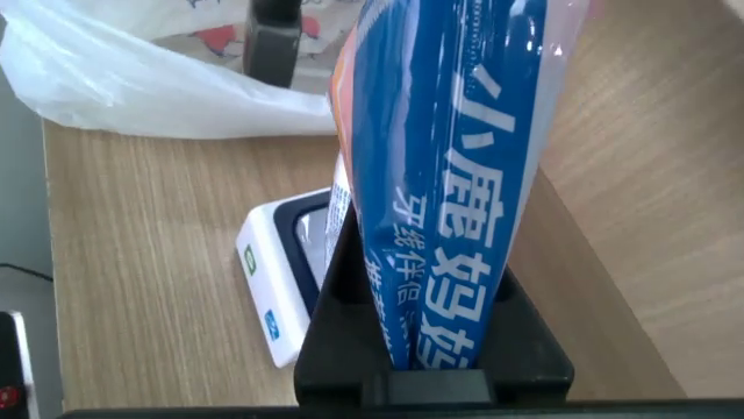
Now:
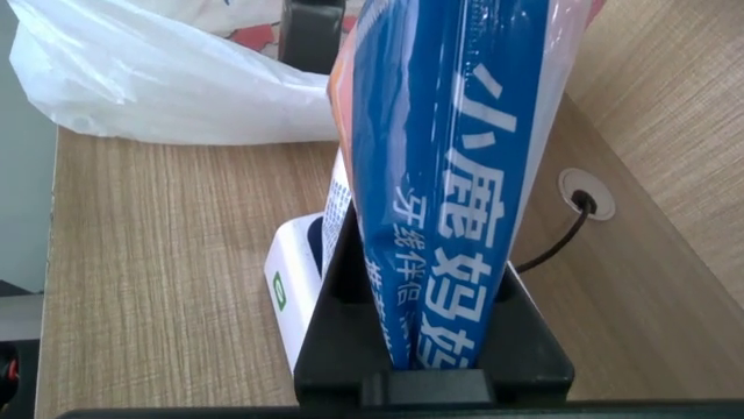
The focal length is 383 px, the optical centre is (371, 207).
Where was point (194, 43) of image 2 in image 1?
[179, 63]
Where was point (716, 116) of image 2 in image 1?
[596, 124]
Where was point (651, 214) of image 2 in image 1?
[548, 199]
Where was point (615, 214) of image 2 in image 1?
hidden
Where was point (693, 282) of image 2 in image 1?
[572, 252]
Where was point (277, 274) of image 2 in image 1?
[248, 247]
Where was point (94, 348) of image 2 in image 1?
[101, 307]
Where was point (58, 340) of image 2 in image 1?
[70, 301]
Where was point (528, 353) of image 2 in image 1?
on the gripper
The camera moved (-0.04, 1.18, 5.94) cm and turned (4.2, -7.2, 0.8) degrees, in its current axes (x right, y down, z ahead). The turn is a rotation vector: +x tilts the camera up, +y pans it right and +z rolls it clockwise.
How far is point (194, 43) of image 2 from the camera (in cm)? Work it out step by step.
Match in image 1: (179, 63)
Lens distortion: small
Without the rotation = (179, 63) rotated by (-4.2, 7.2, -0.8) degrees = (238, 103)
Disparity in y = 103 - 43 = 60 px
Pixels from centre = 103 - 207 = -104 px
Depth = (focal length * move down - pixels from centre * move ahead) / disparity = (383 * 1.18 - (-104) * 5.94) / 60 = (451.94 - (-617.76)) / 60 = 1069.7 / 60 = 17.8 cm
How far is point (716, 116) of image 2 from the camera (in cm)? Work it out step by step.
Match in image 1: (596, 124)
Lens distortion: small
Without the rotation = (596, 124) rotated by (-4.2, 7.2, -0.8) degrees = (661, 143)
Disparity in x = 661 - 716 = -55 px
Pixels from centre = 661 - 371 = 290 px
Depth = (focal length * move right - pixels from centre * move ahead) / disparity = (383 * (-0.04) - 290 * 5.94) / (-55) = (-15.32 - 1722.6) / (-55) = -1737.92 / (-55) = 31.6 cm
